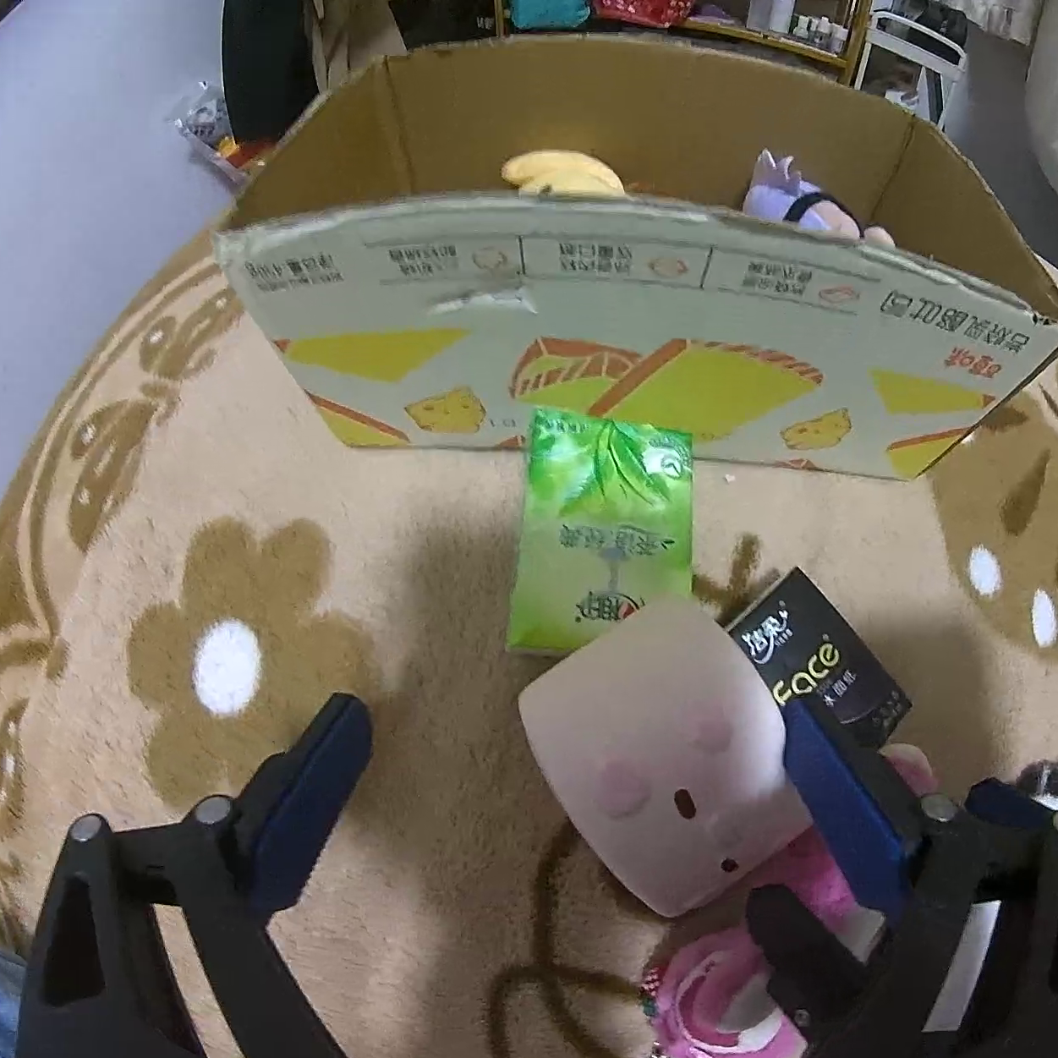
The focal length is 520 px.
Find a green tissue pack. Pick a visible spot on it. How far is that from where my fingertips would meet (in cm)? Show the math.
Where the fingertips would meet: pixel (574, 688), depth ≈ 13.1 cm
Green tissue pack: pixel (605, 529), depth ≈ 15.2 cm
Forward = object depth − fingertip depth = 15.2 − 13.1 = 2.1 cm
Right of the fingertips ≈ 0.9 cm
Down from the fingertips ≈ -4.1 cm
Straight-line distance = √(forward² + right² + down²) = √(2.1² + 0.9² + (-4.1)²) = 4.7 cm
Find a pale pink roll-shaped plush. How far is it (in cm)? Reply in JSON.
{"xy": [660, 762], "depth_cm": 10.4}
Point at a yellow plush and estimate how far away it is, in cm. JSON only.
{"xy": [562, 172], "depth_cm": 17.6}
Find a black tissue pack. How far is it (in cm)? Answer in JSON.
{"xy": [833, 677], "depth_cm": 14.5}
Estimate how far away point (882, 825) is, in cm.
6.4
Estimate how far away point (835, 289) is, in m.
0.101
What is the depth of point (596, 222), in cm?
9.1
